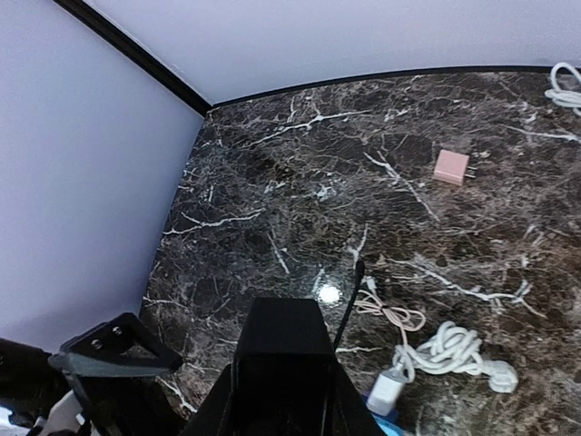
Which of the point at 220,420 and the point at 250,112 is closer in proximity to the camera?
the point at 220,420

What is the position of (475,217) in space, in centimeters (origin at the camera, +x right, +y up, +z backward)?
(25.9, 0.2, -36.3)

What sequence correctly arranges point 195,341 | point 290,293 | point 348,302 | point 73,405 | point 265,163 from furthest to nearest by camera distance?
point 265,163
point 195,341
point 290,293
point 348,302
point 73,405

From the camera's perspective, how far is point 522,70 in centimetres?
37.6

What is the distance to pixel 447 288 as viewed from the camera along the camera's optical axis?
1.160 ft

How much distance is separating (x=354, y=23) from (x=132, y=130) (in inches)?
21.55

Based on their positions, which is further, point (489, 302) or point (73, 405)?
point (489, 302)

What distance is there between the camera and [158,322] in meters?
0.60

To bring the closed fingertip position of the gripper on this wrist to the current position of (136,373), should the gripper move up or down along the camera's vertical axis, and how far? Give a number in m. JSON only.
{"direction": "down", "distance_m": 0.044}

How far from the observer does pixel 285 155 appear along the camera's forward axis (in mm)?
580

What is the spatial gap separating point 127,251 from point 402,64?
0.72m

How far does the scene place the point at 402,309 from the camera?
0.38m

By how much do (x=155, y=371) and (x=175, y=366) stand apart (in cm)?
1.3

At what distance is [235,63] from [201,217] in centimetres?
35.3

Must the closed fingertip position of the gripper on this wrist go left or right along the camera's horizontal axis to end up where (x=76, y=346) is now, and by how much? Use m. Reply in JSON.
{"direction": "left", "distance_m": 0.138}

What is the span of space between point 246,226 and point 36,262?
44.6 centimetres

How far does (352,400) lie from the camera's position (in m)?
0.07

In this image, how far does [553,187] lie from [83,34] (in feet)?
3.05

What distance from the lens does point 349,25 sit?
466 mm

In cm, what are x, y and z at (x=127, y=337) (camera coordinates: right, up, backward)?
(-11.3, -8.7, -19.7)

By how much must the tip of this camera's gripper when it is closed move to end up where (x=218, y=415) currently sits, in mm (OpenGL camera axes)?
(-16, 4, 29)

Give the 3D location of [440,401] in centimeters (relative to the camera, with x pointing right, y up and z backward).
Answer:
(19.5, -22.5, -30.3)

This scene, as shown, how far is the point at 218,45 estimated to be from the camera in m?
0.59

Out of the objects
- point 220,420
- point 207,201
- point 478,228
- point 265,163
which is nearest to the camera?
point 220,420

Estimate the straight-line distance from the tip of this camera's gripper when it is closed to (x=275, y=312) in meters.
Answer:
0.02

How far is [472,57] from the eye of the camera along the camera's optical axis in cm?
43.0

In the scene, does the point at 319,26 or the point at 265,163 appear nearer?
the point at 319,26
